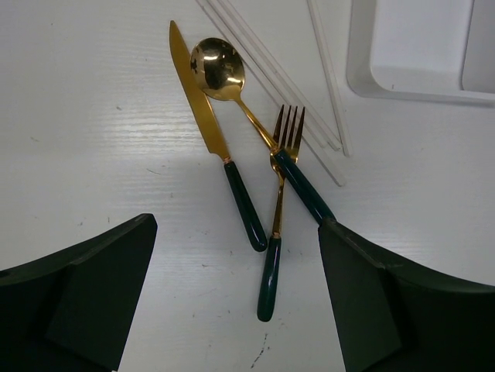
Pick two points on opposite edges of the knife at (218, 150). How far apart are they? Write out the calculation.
Physical span ~ 19.0 cm
Edges: (169, 32), (261, 251)
Apparent span = sqrt((261 - 169)**2 + (251 - 32)**2) = 238 px
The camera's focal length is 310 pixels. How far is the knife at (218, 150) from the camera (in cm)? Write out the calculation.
Depth = focal length * physical span / apparent span = 310 * 19.0 / 238 = 24.7 cm
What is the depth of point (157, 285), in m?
0.270
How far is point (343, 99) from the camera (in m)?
0.254
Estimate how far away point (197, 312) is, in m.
0.278
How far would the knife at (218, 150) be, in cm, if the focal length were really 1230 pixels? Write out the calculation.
Depth = focal length * physical span / apparent span = 1230 * 19.0 / 238 = 98.2 cm
